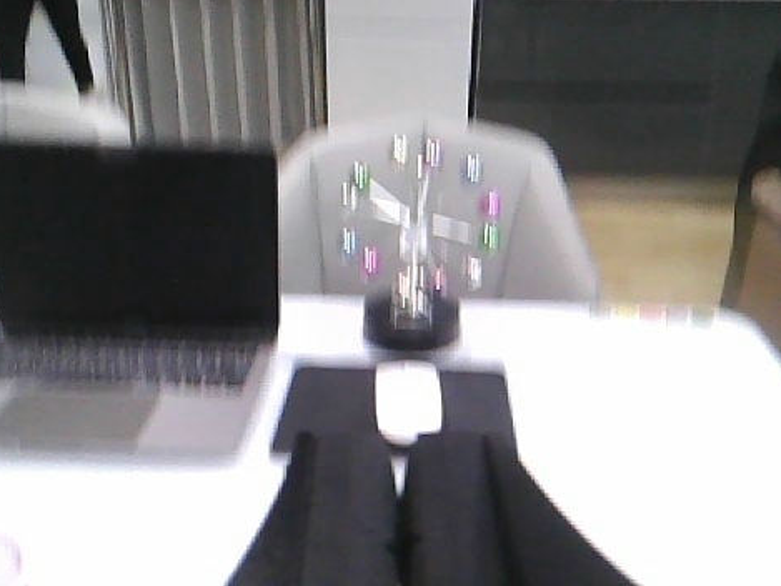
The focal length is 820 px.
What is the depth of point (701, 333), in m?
0.885
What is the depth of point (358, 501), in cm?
9.9
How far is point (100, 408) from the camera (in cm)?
73.2
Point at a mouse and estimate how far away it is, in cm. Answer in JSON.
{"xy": [408, 397], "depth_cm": 72.8}
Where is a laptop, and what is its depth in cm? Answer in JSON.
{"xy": [134, 252], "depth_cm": 84.2}
